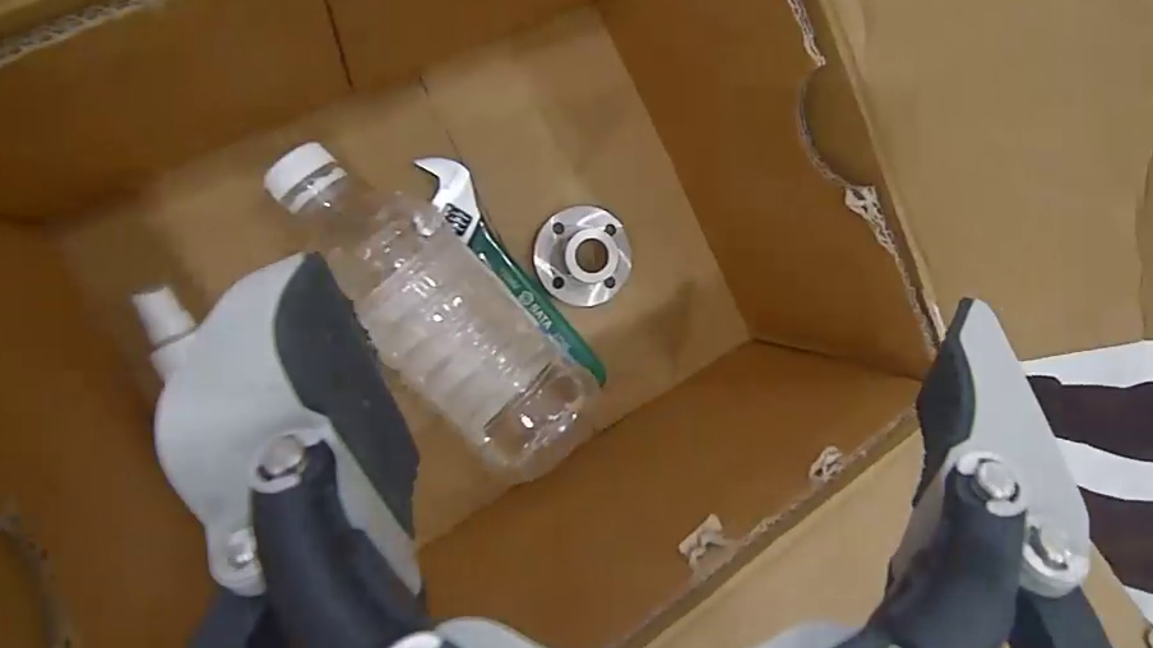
distance the green-handled wrench at (503, 272) to the small white bottle at (152, 319): 6in
the round metal flange at (583, 259) width (real): 2in
the round metal flange at (583, 259) range from camera: 13in
